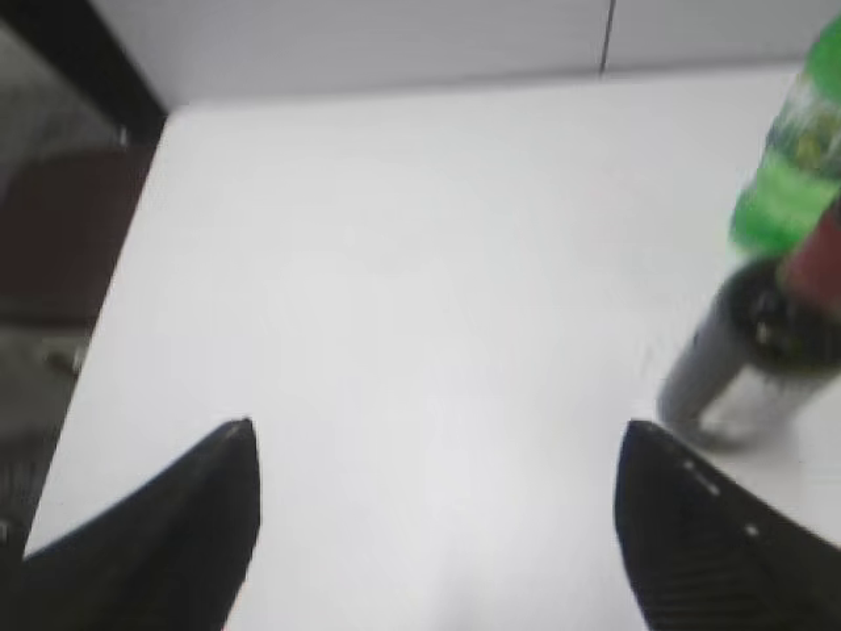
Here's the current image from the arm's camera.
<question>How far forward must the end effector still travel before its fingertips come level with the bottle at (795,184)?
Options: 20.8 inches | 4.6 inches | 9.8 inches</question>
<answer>9.8 inches</answer>
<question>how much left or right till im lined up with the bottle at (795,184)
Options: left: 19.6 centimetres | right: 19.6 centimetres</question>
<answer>right: 19.6 centimetres</answer>
